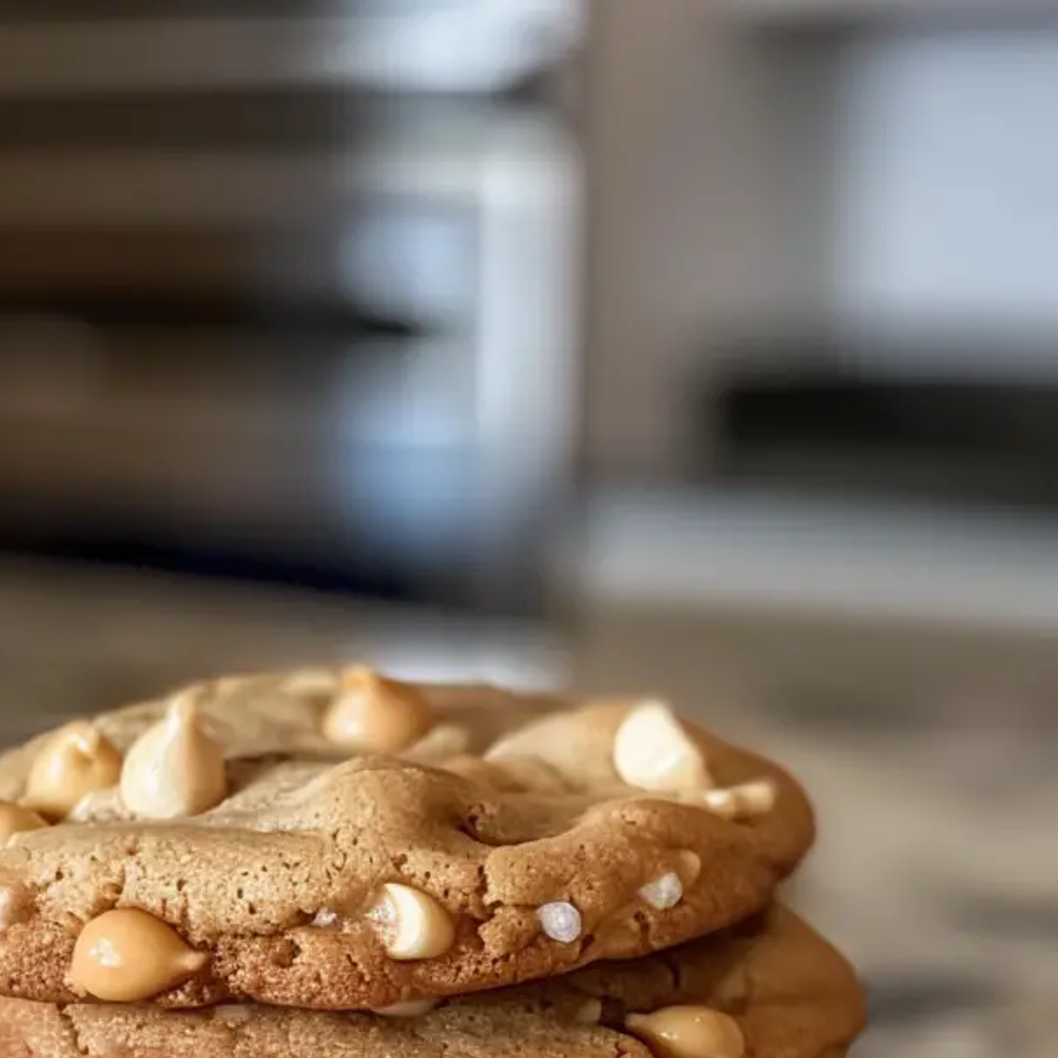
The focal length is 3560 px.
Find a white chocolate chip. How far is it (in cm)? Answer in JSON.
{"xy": [131, 957], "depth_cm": 30.5}
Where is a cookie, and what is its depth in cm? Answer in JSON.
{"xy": [326, 847], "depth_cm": 30.9}
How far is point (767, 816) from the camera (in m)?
0.338
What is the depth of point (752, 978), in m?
0.338
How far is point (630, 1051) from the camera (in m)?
0.315
